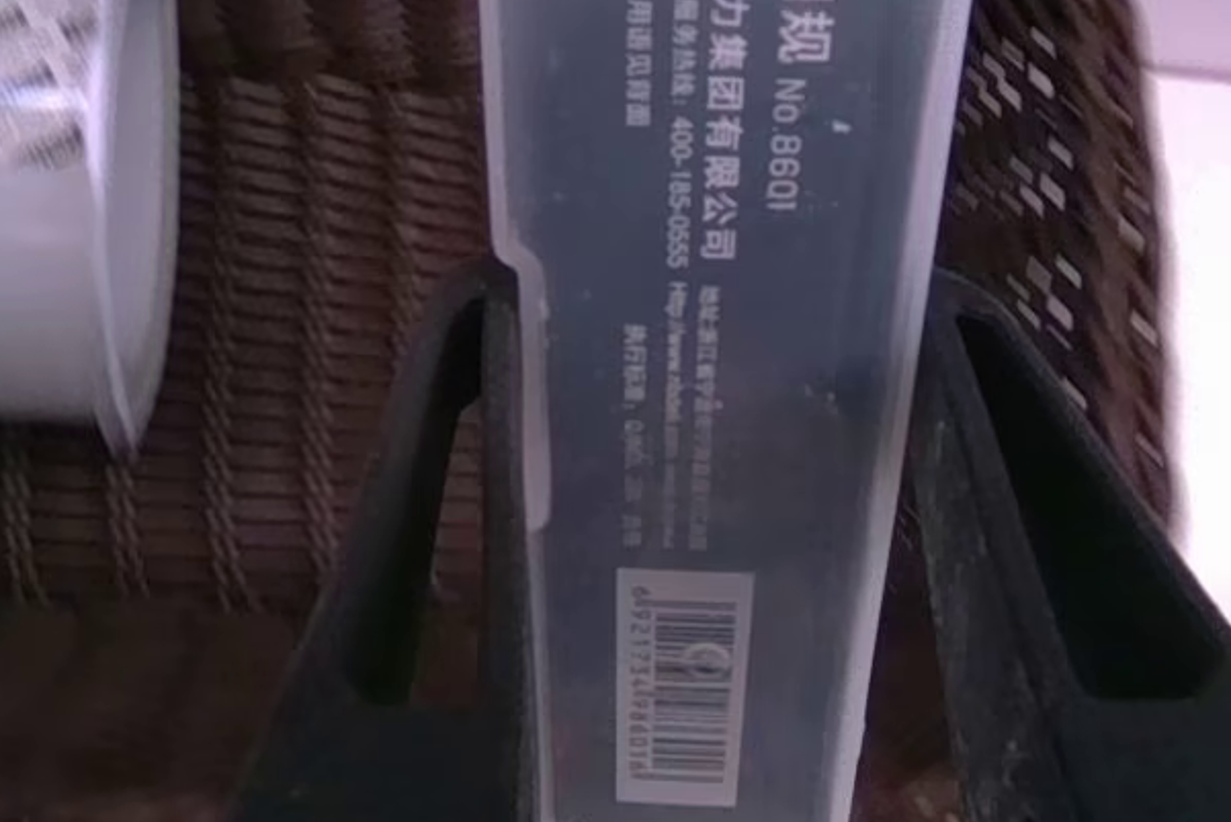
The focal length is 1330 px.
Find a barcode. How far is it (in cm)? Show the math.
Location: (685, 607)
Edges: (620, 685), (743, 691)
Apparent size = √((743 - 620)² + (691 - 685)²) = 123 px
True size ≈ 1.5 cm
Distance = focal length × true size / apparent size = 1330 × 1.5 / 123 = 16.2 cm
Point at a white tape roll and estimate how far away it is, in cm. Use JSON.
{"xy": [21, 23], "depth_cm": 20.7}
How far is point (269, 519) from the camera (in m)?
0.298
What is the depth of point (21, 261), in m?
0.210
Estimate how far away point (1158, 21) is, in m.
0.353
